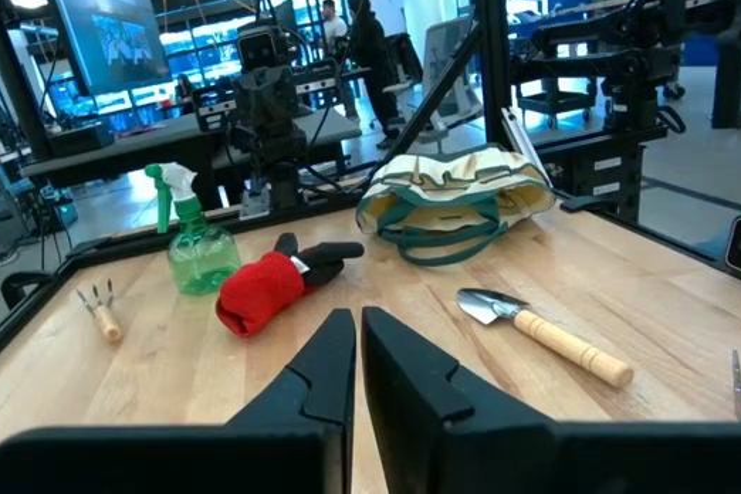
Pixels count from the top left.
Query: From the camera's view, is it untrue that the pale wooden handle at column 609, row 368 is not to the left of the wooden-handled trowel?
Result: no
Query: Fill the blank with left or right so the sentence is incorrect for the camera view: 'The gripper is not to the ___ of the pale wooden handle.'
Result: left
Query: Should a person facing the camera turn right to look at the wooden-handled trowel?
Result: no
